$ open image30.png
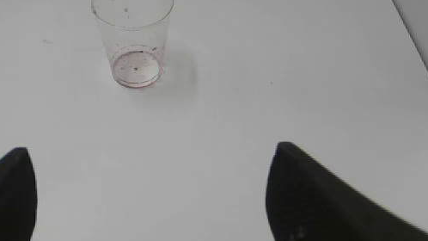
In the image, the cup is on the left.
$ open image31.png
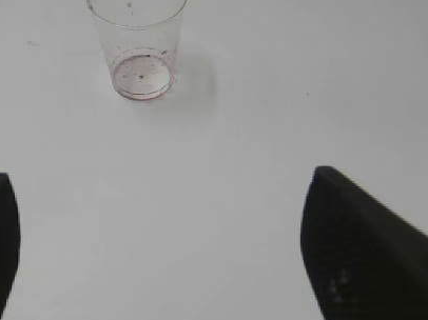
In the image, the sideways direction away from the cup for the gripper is right.
